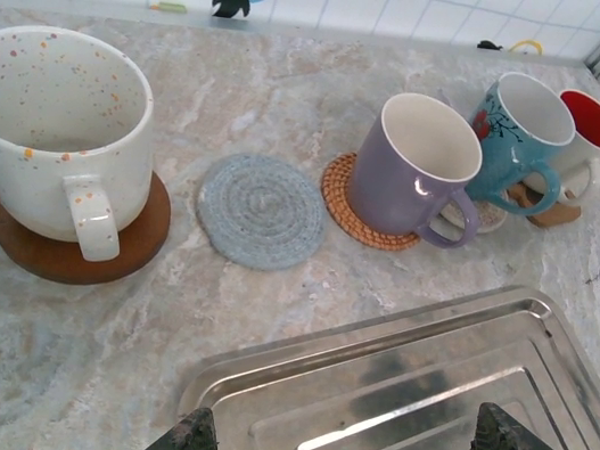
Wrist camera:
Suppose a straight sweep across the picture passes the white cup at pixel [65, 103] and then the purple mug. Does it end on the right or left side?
right
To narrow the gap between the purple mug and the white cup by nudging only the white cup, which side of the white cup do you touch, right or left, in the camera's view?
left
